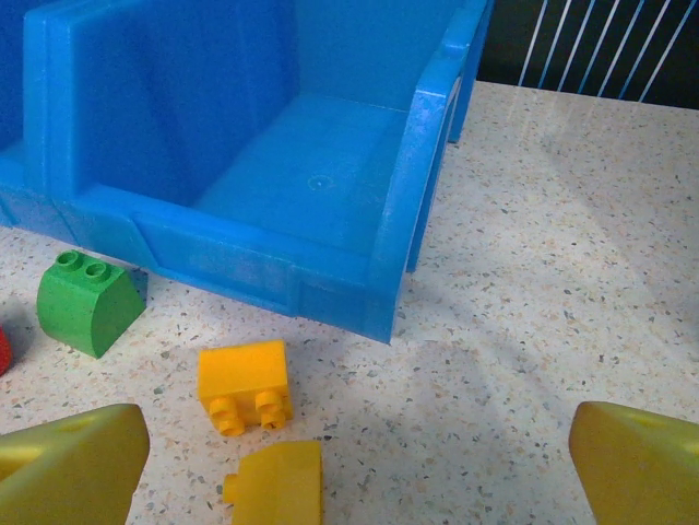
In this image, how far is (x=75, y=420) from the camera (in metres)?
0.082

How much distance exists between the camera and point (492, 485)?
0.520ft

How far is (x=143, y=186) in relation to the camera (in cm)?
21.6

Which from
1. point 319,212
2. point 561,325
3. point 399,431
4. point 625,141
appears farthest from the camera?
point 625,141

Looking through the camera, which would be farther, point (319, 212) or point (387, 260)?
point (319, 212)

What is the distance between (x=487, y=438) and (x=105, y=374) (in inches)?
6.44

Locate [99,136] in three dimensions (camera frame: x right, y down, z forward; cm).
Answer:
(-10.9, -5.7, 18.3)

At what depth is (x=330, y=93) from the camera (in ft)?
1.162

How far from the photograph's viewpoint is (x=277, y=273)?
167 millimetres

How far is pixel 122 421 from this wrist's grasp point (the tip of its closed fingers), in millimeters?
48

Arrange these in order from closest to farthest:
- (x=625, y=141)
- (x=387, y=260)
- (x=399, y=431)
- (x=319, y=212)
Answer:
(x=387, y=260)
(x=399, y=431)
(x=319, y=212)
(x=625, y=141)

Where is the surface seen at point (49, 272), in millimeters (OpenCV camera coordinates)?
(-132, 3, 185)

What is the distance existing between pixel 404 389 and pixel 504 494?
5.3cm

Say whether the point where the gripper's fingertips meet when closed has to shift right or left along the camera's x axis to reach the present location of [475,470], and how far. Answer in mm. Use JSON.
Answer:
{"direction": "right", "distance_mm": 46}

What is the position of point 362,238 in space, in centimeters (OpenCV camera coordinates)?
(0.6, -1.6, 24.0)

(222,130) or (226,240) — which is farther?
(222,130)

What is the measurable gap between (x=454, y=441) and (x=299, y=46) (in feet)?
1.005

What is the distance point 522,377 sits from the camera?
0.189 meters

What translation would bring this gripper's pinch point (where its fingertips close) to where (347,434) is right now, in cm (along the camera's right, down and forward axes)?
(-0.3, 3.2, 7.7)

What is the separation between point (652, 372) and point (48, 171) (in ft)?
0.914

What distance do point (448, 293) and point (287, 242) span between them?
0.313ft

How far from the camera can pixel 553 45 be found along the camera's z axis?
38.1cm

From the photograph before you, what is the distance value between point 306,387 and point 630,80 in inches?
16.06

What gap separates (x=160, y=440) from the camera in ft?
0.546

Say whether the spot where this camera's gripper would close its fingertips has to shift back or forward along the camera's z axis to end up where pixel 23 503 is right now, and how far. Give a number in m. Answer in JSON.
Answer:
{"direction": "back", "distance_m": 0.032}

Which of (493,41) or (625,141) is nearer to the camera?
(625,141)

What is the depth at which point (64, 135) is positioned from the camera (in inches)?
6.79
